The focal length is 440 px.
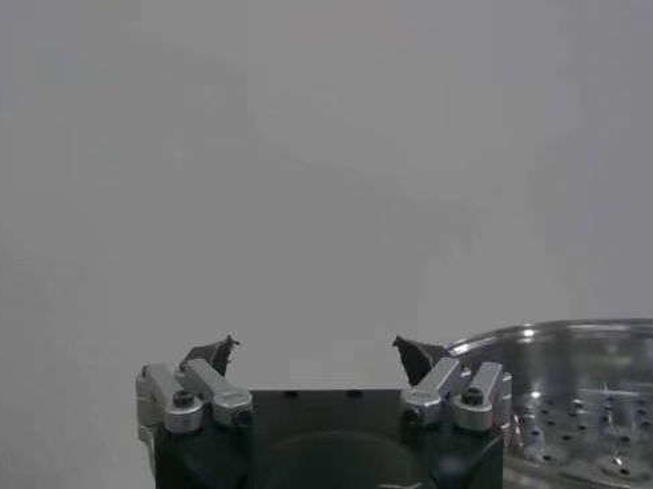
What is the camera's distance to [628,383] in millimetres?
437

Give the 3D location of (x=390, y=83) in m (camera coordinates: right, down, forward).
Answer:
(0.086, -0.221, 0.607)

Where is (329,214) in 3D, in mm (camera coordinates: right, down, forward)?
(2, -42, 621)

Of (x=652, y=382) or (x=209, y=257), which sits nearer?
(x=652, y=382)

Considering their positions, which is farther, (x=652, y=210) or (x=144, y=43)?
(x=652, y=210)

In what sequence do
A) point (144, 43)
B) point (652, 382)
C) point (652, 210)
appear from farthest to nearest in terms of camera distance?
point (652, 210), point (144, 43), point (652, 382)

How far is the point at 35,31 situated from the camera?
1.806 feet

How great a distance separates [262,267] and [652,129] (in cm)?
57.9

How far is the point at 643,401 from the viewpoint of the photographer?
423 mm

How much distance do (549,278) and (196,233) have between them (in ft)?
1.698

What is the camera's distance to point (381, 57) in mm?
602

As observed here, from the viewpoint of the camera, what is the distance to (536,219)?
651 millimetres

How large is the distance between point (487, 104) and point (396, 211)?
0.632 feet

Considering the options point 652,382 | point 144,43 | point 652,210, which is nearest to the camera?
point 652,382

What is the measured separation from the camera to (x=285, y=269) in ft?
2.049

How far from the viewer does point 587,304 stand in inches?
26.66

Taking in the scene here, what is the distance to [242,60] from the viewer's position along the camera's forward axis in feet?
1.917

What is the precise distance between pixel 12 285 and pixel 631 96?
0.910 meters

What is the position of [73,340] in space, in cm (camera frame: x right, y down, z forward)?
(-36.9, 14.1, 60.8)

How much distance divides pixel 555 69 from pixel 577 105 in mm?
59

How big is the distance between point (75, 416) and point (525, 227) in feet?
2.364

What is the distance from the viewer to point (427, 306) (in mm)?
653
